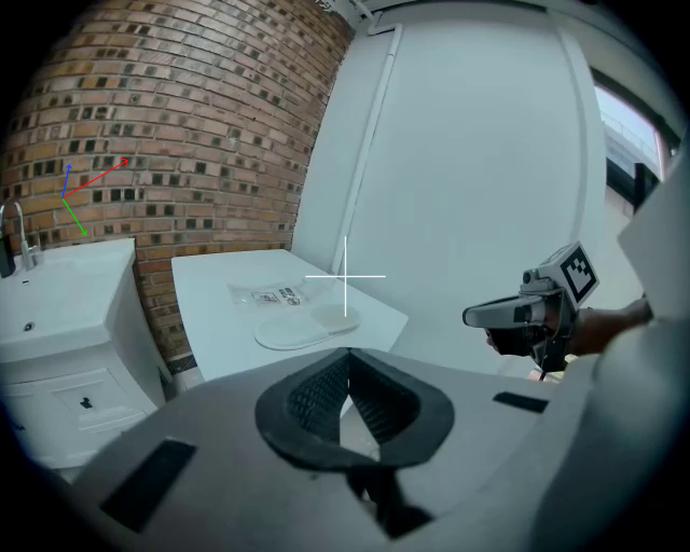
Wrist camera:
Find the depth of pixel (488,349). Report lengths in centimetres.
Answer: 47.6 centimetres
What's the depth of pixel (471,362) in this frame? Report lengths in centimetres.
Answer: 51.7 centimetres
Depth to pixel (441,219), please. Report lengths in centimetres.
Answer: 54.5 centimetres
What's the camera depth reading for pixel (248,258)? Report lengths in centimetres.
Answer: 70.1 centimetres
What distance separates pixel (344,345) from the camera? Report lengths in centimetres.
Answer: 37.9 centimetres
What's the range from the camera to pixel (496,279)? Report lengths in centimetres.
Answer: 45.7 centimetres
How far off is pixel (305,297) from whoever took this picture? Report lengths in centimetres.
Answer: 53.9 centimetres
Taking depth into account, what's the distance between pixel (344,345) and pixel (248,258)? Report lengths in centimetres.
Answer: 60.9 centimetres
